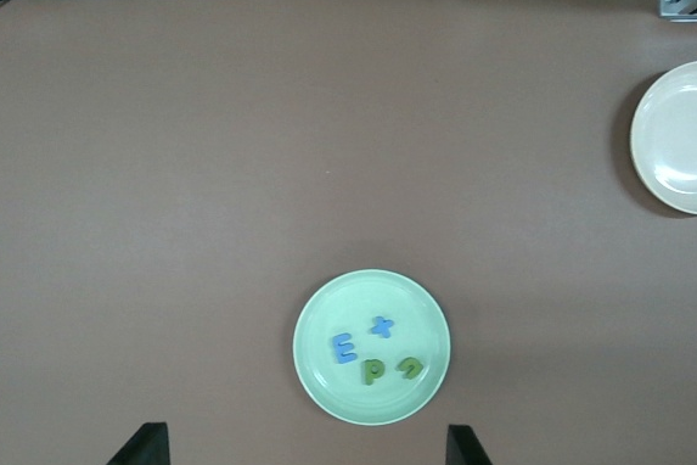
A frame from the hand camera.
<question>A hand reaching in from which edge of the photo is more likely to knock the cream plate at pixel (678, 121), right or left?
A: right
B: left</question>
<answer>A</answer>
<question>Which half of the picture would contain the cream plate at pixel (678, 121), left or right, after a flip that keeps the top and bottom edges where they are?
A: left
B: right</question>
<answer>A</answer>
